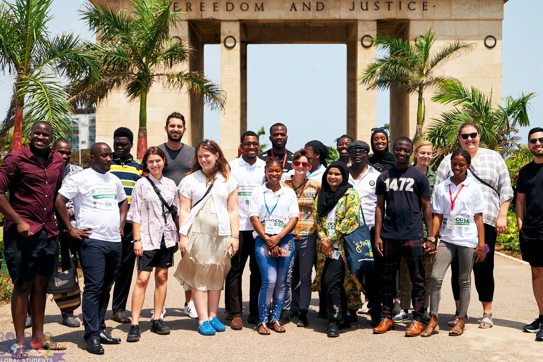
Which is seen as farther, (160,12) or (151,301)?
(160,12)

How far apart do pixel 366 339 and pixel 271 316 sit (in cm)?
111

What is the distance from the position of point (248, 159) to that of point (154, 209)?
1.41 m

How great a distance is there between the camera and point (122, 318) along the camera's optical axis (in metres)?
7.02

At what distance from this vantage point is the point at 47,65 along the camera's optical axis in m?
11.5

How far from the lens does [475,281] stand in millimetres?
6974

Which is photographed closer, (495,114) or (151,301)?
(151,301)

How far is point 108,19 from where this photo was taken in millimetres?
17806

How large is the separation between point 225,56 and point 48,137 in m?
21.9

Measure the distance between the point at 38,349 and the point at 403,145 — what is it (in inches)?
169

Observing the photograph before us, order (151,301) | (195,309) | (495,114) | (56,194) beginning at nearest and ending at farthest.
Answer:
(56,194)
(195,309)
(151,301)
(495,114)

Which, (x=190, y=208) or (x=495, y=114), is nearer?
(x=190, y=208)

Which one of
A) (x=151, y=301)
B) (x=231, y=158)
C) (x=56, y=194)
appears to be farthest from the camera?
(x=231, y=158)

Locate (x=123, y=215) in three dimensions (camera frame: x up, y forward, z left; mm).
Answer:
(-373, 6347, 1590)

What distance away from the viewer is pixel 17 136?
35.9ft

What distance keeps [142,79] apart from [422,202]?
13.7 m

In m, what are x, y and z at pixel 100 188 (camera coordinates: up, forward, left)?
(-0.07, 5.97, 1.73)

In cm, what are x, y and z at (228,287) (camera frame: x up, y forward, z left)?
(-126, 695, 50)

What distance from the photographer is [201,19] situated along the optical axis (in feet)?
87.5

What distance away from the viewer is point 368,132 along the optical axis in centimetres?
2657

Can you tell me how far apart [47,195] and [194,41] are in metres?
24.1

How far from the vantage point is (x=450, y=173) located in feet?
22.9

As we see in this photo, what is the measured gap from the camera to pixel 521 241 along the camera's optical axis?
6.75 metres
